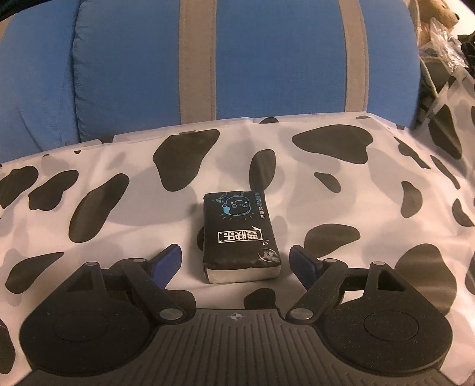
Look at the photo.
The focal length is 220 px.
In terms of distance to the camera, between the cow-print cloth at (356, 190) and the black tissue pack at (240, 234) the larger belongs to the cow-print cloth.
For the black tissue pack at (240, 234), the width is 4.8 cm.
